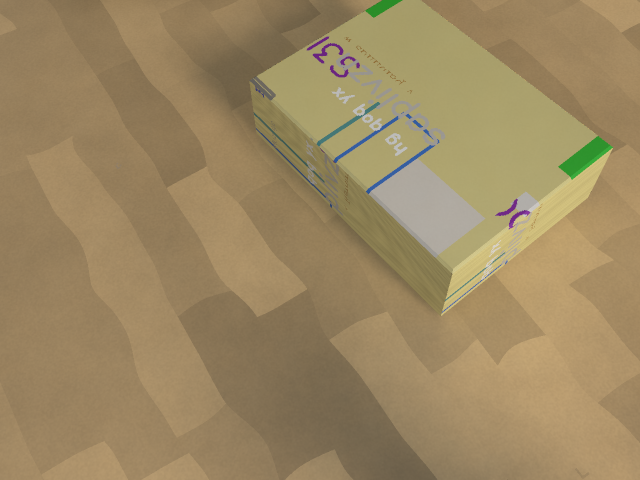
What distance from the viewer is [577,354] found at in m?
0.218

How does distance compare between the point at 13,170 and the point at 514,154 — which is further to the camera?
the point at 13,170

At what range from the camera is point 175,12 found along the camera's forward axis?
0.963ft

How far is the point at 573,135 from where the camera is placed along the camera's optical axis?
8.84 inches

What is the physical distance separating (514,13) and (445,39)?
6.0cm

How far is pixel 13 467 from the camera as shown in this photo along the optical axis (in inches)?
8.04

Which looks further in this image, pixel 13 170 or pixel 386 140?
pixel 13 170

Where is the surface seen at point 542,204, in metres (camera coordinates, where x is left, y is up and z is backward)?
(-0.062, 0.010, -0.214)

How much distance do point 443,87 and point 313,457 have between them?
0.382 feet

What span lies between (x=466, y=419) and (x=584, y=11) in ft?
0.556

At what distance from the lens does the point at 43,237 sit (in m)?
0.242

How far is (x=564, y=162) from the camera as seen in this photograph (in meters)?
0.219

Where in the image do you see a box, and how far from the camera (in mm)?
(426, 145), 223 mm

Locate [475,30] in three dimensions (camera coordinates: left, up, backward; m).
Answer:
(-0.058, 0.078, -0.286)

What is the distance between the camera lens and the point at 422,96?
233 mm

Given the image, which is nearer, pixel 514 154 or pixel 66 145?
pixel 514 154

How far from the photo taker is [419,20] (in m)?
0.250

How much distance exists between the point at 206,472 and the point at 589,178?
5.50 inches
